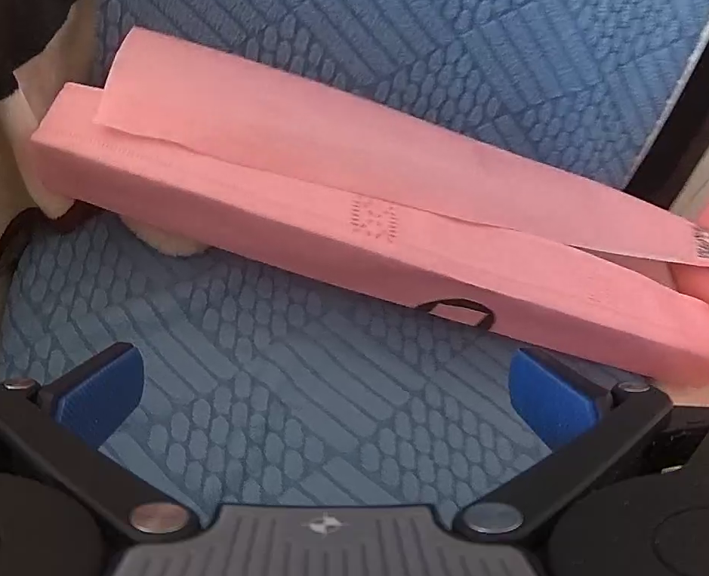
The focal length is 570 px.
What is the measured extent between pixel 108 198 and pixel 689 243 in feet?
1.144

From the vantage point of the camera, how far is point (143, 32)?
28.3 centimetres

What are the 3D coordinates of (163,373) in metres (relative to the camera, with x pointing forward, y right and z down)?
(0.268, -0.090, 0.041)

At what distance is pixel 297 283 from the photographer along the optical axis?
320mm

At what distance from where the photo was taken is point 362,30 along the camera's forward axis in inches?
12.44

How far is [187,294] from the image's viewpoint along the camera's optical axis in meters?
0.297

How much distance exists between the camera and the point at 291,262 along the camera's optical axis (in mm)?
288

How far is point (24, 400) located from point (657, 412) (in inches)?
4.26

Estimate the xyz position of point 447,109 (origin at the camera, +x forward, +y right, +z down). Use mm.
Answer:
(358, 59, -112)

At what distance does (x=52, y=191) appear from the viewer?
0.267 metres

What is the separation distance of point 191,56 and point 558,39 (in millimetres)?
215

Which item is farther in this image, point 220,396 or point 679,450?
point 220,396

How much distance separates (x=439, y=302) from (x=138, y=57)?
0.658 ft

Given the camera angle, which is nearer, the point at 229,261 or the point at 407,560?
the point at 407,560

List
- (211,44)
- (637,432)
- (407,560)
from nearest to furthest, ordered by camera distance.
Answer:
(407,560) → (637,432) → (211,44)

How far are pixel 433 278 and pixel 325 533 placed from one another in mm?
229

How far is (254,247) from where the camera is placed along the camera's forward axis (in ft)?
0.927

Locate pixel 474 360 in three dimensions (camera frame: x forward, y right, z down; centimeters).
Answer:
(32.1, 6.6, 4.0)

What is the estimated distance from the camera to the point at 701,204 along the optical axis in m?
0.391

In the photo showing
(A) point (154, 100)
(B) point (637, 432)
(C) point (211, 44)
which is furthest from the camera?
(C) point (211, 44)

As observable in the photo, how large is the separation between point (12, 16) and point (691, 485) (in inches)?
12.42

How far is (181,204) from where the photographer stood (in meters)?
0.264
